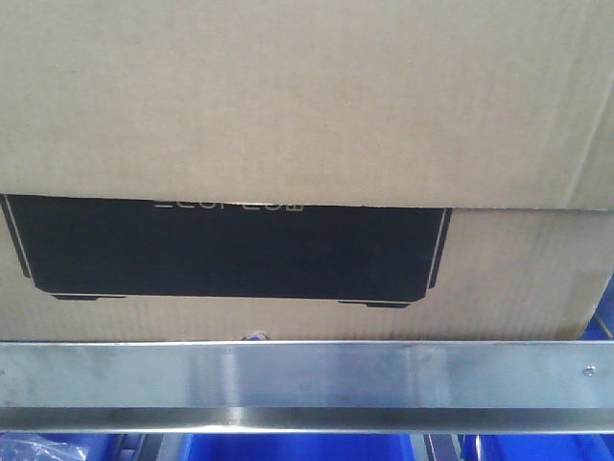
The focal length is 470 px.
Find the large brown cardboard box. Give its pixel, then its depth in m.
(272, 169), 0.240 m
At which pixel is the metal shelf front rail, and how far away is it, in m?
(180, 382), 0.337 m
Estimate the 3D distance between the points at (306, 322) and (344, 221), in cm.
8.0
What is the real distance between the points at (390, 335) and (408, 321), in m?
0.02
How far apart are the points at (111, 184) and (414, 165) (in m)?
0.16
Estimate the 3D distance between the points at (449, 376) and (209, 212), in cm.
20.1
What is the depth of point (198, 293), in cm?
29.8
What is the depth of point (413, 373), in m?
0.33
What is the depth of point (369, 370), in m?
0.33
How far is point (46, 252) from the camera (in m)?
0.28
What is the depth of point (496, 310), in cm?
30.7
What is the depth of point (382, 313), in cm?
30.8
